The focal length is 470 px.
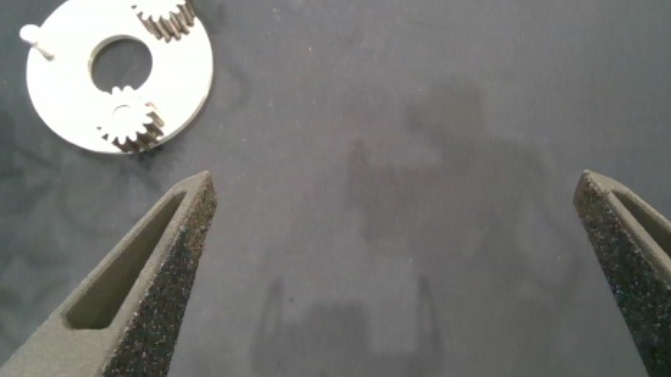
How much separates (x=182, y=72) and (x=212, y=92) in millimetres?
26

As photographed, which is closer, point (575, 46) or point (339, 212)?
point (339, 212)

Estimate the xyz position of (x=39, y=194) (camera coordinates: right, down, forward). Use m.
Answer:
(-0.218, 0.005, 0.352)

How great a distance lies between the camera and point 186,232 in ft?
0.344

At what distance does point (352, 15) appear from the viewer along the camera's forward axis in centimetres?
38.2

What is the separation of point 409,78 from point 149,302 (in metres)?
0.318

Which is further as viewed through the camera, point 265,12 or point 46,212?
point 265,12

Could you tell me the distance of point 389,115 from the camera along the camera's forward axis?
1.193 feet

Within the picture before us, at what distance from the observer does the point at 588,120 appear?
0.362 metres

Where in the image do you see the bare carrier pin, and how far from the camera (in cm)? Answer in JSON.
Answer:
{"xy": [32, 35], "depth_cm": 34.1}

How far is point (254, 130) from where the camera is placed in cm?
36.2

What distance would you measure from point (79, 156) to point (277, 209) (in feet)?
0.507

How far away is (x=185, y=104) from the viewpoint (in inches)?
14.10

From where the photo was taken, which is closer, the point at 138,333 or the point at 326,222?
the point at 138,333

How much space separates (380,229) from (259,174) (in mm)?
99

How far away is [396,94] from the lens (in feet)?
1.206

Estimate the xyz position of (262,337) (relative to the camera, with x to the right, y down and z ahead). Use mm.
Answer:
(-51, 106, 329)

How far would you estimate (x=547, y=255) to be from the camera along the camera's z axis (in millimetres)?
339
